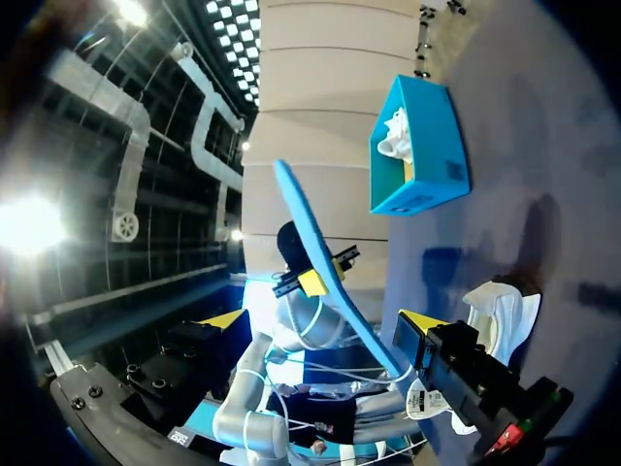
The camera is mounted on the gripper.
**Estimate the distance between the camera and the point at (255,213). I need it in m. Tell me briefly.**
Close to 1.91 metres.

**Estimate the distance between the camera and the point at (165,263). I need it in m. Tell me briefly.**
Close to 3.38 metres.

**Estimate the distance between the camera and the point at (163,240). I need it in m. Tell me briefly.**
Close to 3.30 metres.

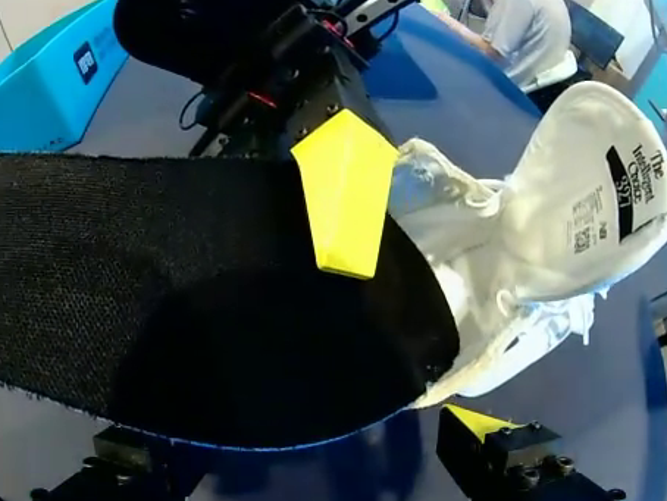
**Estimate the distance between the camera and the point at (157,69). I need it in m. Tell me briefly.**
Close to 0.35 metres.

**Estimate the distance between the camera and the point at (141,459). I need it in m. Tell me briefly.**
Close to 0.05 metres.

**Estimate the distance between the camera and the point at (247,97). I need it in m. Tell me briefly.**
Close to 0.11 metres.

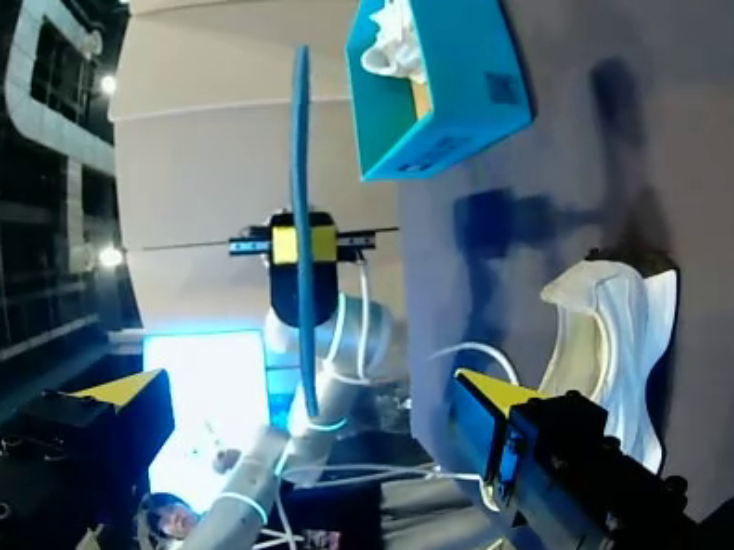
**Estimate the distance between the camera and the point at (65,255). I need it in m. Tell me briefly.**
Close to 4.27 metres.

**Estimate the distance between the camera and the point at (25,17). I need it in m. Tell me briefly.**
Close to 2.44 metres.

**Estimate the distance between the camera and the point at (361,99). I need it in m. Tell me briefly.**
Close to 0.74 metres.

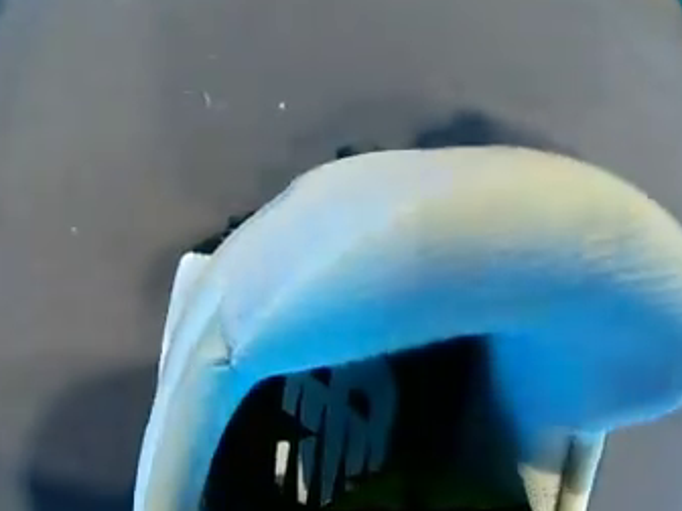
**Estimate the distance between the camera and the point at (465,108). I need it in m. Tell me briefly.**
Close to 0.16 metres.

**Estimate the distance between the camera and the point at (80,215). I need it in m. Tell me briefly.**
Close to 0.13 metres.

**Estimate the distance between the camera and the point at (116,412). I need it in m. Tell me briefly.**
Close to 0.12 metres.

